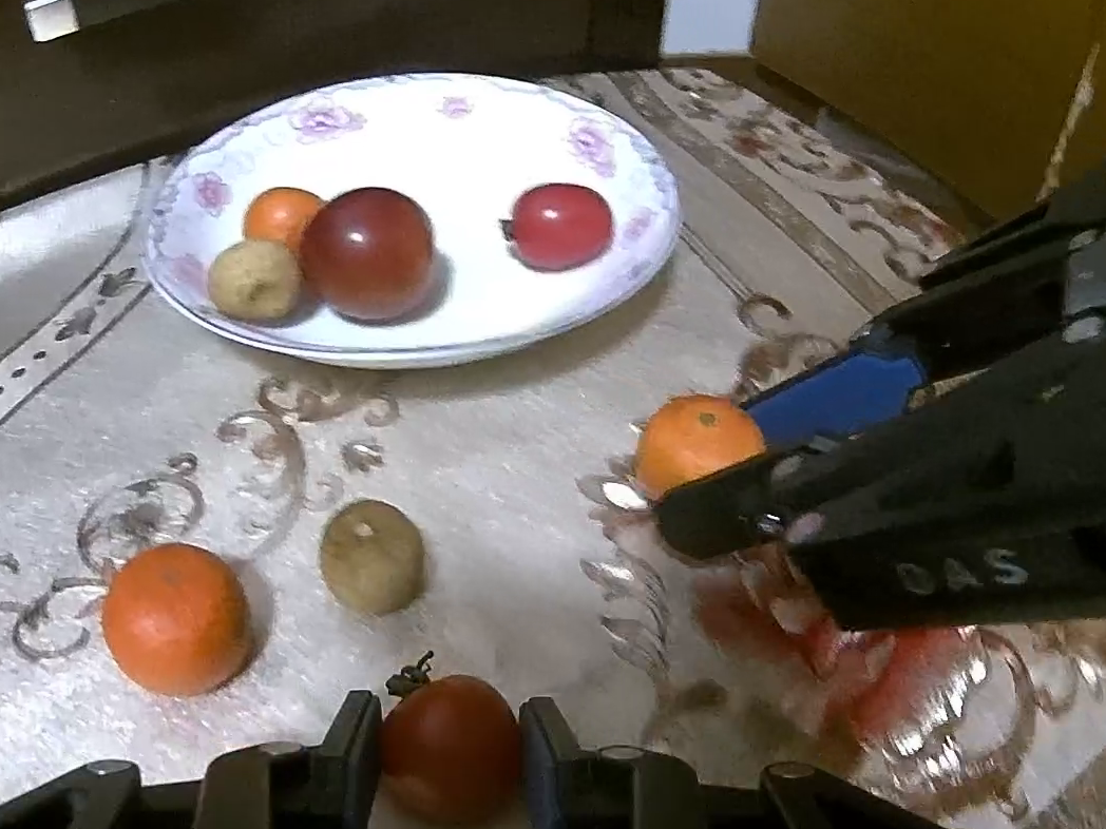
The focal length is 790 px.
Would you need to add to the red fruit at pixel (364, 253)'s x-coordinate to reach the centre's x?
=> yes
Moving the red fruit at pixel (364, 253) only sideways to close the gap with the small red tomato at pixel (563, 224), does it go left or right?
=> right
